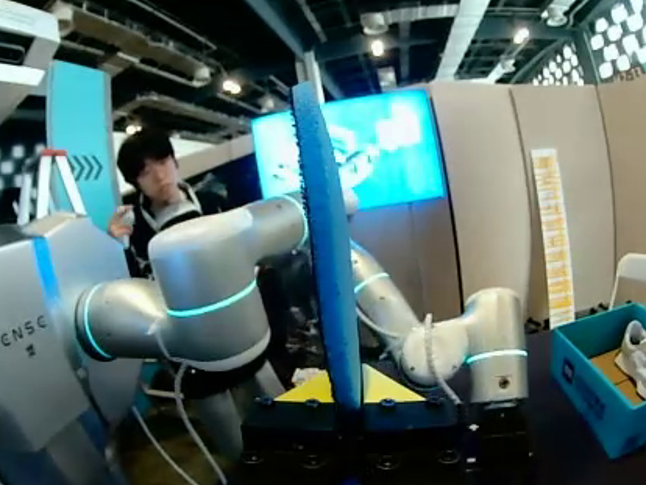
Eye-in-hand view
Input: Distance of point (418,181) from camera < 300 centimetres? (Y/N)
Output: Y.
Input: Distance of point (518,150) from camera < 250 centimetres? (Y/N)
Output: Y.
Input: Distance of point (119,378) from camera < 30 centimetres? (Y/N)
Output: N.
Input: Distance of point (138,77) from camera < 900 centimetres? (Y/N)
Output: Y.
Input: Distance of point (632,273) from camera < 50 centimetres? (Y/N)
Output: N.
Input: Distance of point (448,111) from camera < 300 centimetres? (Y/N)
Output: Y.
